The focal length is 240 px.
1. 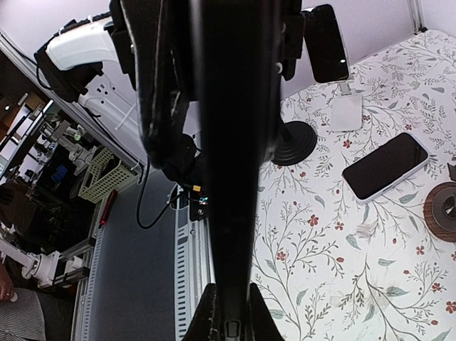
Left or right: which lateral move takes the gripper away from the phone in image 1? left
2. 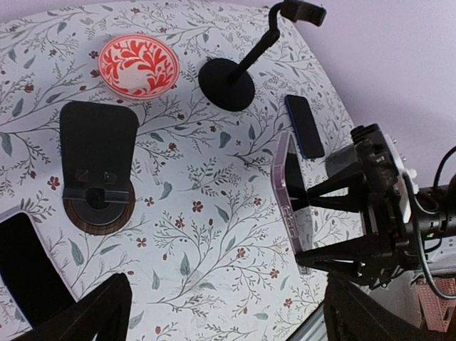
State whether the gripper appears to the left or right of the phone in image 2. left
